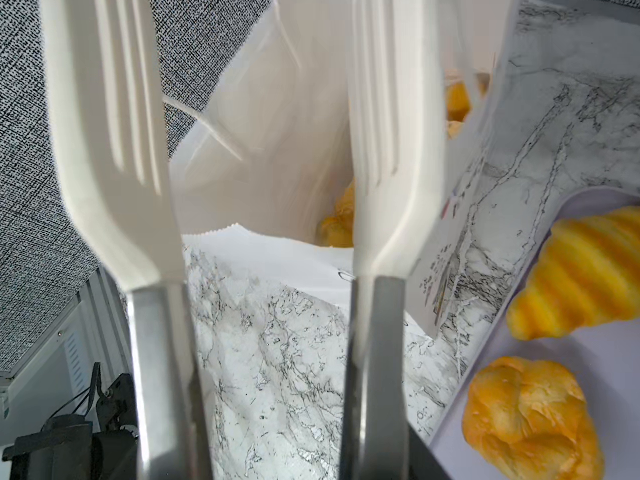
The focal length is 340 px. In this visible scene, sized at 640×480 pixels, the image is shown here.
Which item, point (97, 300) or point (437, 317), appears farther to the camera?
point (97, 300)

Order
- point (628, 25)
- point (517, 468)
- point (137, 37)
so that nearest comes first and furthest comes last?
point (137, 37) < point (517, 468) < point (628, 25)

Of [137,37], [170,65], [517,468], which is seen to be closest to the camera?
[137,37]

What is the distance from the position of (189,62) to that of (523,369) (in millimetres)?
548

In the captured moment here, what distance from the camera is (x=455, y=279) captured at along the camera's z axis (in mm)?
365

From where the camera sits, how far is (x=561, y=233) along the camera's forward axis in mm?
307

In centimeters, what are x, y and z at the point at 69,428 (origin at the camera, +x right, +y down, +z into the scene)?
(-27.6, 19.3, 35.4)

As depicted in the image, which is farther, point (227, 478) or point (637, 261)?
point (227, 478)

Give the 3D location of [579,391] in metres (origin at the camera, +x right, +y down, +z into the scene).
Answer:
(0.187, 0.102, 0.279)

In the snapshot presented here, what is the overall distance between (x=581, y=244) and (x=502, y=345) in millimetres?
104

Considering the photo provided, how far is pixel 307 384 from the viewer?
0.391m

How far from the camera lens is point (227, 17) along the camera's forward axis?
48.8cm

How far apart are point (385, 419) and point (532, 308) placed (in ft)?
0.953

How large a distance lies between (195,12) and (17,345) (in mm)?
658

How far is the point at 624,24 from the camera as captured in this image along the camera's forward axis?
0.374 m

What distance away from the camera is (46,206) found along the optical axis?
1.585 feet

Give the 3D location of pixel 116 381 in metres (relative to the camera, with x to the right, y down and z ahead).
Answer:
(-0.310, 0.199, 0.491)

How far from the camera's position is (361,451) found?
0.066 m

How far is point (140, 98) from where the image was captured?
5.7 centimetres

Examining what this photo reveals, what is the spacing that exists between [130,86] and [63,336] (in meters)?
0.719

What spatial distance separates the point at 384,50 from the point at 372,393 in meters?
0.063

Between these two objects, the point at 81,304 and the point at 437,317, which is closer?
the point at 437,317

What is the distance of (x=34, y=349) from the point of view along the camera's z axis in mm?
610
